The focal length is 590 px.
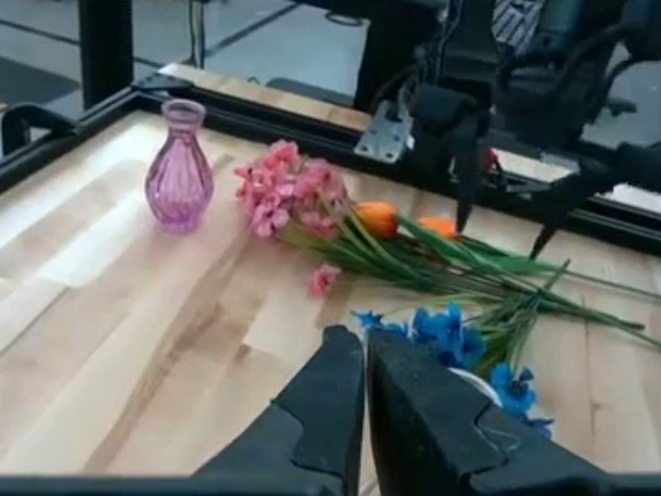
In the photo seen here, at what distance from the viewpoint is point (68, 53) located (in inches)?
121.77

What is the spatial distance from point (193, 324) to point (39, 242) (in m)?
0.16

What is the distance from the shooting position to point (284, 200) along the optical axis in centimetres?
52.0

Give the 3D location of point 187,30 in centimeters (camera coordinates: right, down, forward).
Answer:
(-90.2, -137.1, 369.9)

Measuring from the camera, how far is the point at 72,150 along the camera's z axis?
0.62 metres

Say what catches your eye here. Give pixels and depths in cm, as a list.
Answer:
- orange bud [374, 218]: 54.8 cm

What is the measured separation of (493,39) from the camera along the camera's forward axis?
0.59 m

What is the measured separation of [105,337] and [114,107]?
37.1 cm

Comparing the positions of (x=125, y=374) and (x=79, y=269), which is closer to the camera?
(x=125, y=374)

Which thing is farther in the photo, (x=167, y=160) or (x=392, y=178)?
(x=392, y=178)

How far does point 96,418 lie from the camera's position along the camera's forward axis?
366 mm

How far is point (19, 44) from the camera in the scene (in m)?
3.07

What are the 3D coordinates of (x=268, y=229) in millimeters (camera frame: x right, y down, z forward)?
(-54, -16, 507)

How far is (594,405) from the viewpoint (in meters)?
0.46

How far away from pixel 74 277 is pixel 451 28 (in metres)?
0.43

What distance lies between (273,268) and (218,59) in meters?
3.12

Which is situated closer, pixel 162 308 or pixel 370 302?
pixel 162 308

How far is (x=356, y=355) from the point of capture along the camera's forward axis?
9.2 centimetres
